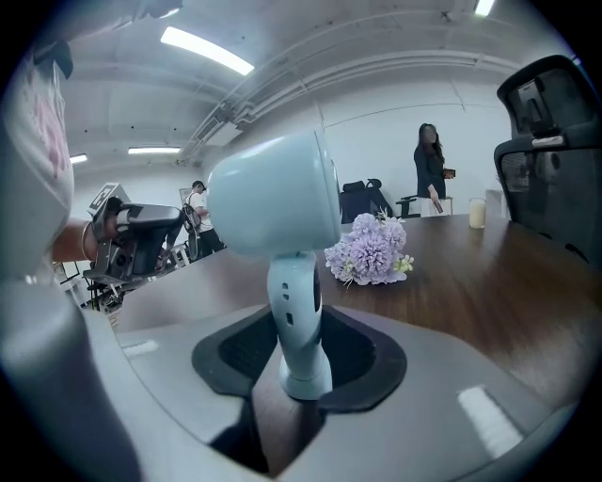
How far away from the viewer does the surface at column 238, row 146 sit in m? Reply in plain English. The distance from the camera to the surface at column 238, row 146 is 3.133 m.
Tell me the distance from the viewpoint to the surface at column 237, row 130. (Unit: m) Reply in plain English. Seen from the camera, the surface at column 237, row 130 lies at a depth of 2.622 m.
Which of these is closer to the viewer: the surface at column 203, row 123 or the surface at column 294, row 288? Reply in plain English. Depth-wise, of the surface at column 203, row 123 and the surface at column 294, row 288, the nearer is the surface at column 294, row 288.
